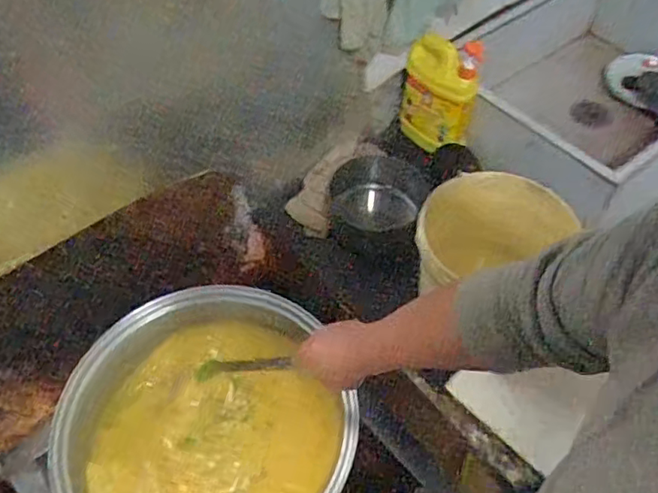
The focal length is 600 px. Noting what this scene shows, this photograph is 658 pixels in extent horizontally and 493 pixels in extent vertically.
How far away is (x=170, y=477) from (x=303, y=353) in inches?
13.84

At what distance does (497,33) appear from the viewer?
4.448 ft

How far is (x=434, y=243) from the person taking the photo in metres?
1.078

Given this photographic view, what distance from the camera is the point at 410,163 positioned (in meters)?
1.309

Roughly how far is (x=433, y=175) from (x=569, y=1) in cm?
63.3

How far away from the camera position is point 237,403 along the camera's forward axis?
3.270ft

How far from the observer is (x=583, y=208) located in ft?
3.482

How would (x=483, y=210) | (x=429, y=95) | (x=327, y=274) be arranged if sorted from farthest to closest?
(x=327, y=274) > (x=429, y=95) > (x=483, y=210)

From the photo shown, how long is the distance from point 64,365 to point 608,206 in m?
1.039

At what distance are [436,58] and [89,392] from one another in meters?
0.869

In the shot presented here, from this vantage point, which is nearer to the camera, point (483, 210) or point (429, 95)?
point (483, 210)

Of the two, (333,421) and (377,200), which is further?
(377,200)

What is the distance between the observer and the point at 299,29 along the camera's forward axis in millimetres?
1015

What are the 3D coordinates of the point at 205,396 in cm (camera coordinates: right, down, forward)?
(-20.8, 25.3, 101.6)

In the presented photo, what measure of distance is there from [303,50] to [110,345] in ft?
1.978

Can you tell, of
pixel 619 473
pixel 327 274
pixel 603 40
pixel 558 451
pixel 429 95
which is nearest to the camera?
pixel 619 473

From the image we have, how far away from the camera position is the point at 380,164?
4.176 feet

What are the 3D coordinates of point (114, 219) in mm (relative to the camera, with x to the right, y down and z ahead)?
(-348, -43, 976)

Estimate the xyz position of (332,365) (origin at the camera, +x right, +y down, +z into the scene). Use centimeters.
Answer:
(0.4, 15.0, 75.7)

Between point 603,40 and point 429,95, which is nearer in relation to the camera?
point 429,95

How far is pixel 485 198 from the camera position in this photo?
1013 millimetres

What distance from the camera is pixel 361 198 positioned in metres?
1.259

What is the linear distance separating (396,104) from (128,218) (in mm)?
602
